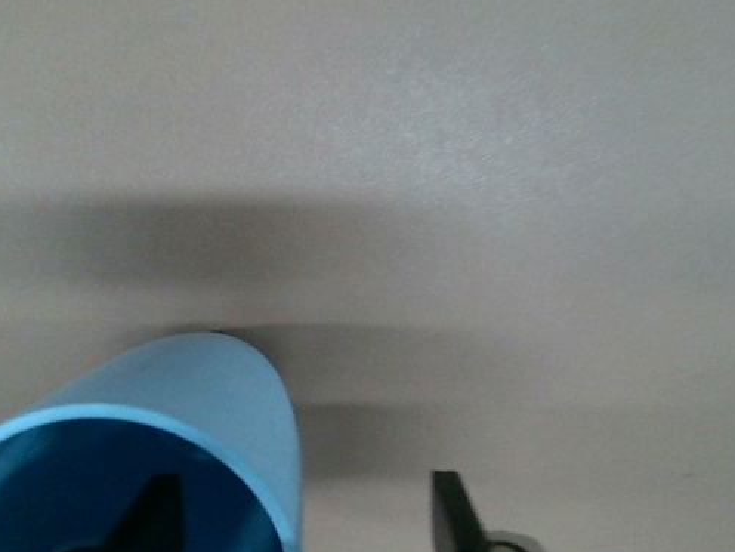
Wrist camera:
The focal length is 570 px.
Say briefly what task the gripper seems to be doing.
grasping a blue cup
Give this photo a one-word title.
Cup
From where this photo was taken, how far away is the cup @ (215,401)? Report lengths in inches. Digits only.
5.1
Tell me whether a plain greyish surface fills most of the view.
Yes, a plain greyish surface fills most of it.
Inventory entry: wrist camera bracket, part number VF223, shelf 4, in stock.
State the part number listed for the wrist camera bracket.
VF223
